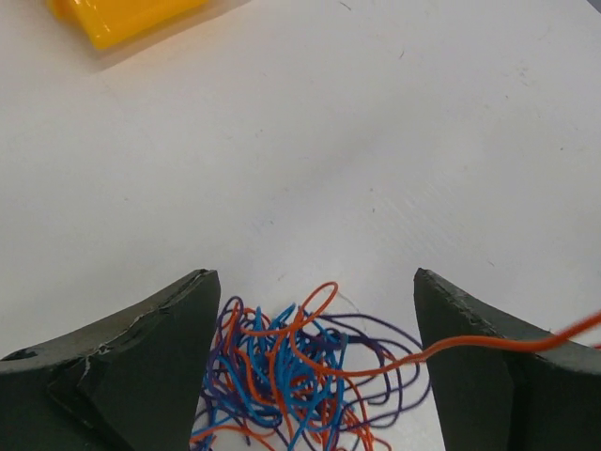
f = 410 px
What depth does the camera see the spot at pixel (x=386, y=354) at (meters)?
0.27 meters.
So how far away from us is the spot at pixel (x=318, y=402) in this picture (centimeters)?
24 centimeters.
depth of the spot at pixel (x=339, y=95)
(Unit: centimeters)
34 centimeters.
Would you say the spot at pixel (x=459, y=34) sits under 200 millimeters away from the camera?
Nope.
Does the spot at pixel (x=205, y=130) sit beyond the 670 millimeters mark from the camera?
Nope.
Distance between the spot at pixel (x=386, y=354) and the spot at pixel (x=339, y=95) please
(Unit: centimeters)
21 centimeters.
